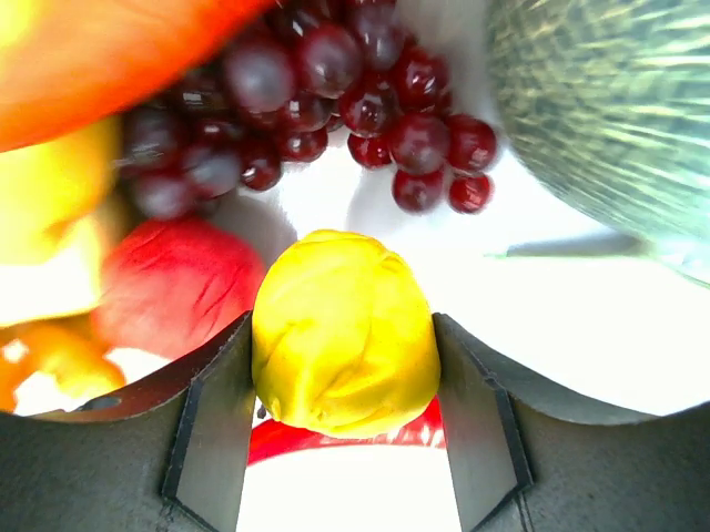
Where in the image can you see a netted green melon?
(610,111)

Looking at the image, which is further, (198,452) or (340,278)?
(340,278)

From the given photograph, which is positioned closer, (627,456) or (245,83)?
(627,456)

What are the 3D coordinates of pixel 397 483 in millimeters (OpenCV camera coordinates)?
(25, 132, 266)

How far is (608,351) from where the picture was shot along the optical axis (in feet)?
0.729

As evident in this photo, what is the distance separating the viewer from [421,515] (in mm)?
271

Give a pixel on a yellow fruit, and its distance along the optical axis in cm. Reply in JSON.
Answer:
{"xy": [344, 355], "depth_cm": 11.6}

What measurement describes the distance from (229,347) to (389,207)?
12.4 centimetres

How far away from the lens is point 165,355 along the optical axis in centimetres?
18.5

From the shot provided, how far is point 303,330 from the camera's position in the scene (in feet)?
0.385

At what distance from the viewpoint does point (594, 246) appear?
205mm

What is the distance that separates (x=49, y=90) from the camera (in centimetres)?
10.2

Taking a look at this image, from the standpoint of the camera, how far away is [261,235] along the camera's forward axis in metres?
0.225

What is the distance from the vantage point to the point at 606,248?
20.3 centimetres

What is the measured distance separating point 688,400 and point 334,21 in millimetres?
250

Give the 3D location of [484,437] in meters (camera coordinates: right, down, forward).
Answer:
(0.029, 0.038, 0.097)

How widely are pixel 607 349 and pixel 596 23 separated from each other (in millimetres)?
181

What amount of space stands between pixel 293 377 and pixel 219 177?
8.9cm
